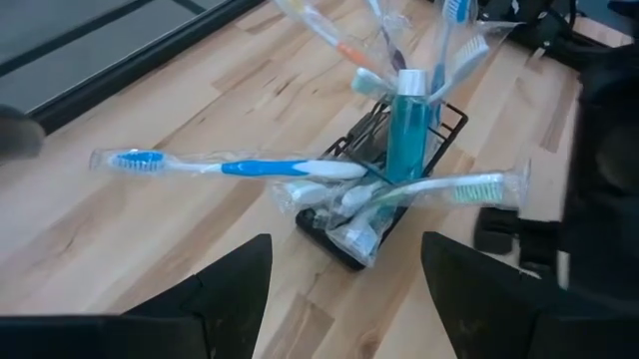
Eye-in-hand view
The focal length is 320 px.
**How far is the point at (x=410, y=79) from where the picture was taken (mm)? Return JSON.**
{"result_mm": 259}

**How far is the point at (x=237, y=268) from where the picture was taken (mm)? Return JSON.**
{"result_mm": 75}

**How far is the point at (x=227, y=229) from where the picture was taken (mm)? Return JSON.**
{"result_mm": 319}

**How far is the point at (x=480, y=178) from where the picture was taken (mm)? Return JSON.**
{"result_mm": 201}

